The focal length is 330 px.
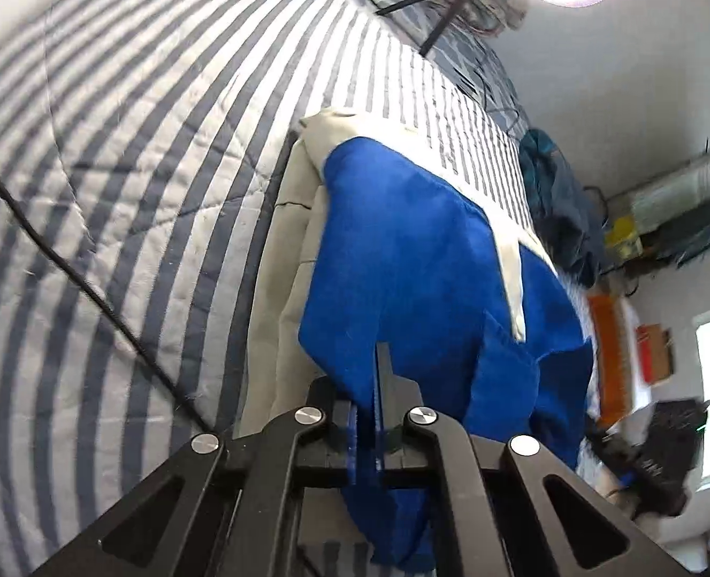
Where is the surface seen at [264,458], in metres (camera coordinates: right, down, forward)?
(-0.020, 0.037, 0.063)

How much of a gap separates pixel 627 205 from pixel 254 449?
242.7 cm

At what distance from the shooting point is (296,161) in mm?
175

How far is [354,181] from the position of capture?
0.429ft

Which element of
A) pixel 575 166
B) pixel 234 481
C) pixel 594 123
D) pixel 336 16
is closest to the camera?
pixel 234 481

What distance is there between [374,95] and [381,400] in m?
0.297

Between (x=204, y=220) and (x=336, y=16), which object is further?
(x=336, y=16)

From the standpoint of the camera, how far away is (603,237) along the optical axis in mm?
595

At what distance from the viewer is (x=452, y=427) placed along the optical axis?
7.4 centimetres

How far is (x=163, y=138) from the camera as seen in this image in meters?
0.139

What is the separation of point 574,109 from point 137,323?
2.152 meters

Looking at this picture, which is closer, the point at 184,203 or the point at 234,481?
the point at 234,481

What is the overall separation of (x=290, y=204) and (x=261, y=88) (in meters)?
0.104

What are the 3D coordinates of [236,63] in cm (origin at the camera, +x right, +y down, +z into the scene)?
(-8.7, -15.9, 18.2)

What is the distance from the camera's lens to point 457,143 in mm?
374

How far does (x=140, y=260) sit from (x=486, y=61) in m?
1.214

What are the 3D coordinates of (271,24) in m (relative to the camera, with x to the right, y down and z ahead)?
(-0.078, -0.236, 0.217)

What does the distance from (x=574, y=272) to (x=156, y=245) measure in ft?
2.033

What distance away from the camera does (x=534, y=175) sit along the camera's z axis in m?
0.486

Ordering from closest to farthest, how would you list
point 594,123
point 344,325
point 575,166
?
point 344,325
point 594,123
point 575,166

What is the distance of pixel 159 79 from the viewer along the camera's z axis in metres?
0.141

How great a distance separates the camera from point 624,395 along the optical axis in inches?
48.39
